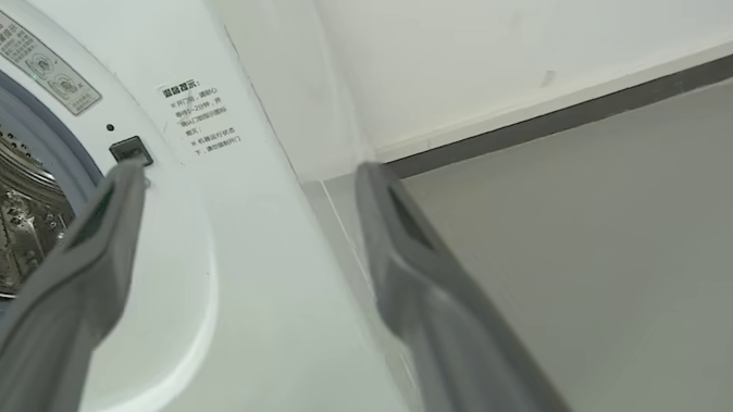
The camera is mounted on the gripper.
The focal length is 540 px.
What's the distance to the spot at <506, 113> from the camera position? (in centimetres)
98
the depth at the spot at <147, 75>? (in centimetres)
28
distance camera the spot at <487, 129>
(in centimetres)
99
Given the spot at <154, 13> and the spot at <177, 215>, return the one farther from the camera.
spot at <177, 215>
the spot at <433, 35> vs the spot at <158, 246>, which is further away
spot at <433, 35>
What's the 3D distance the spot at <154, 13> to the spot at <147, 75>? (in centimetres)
4
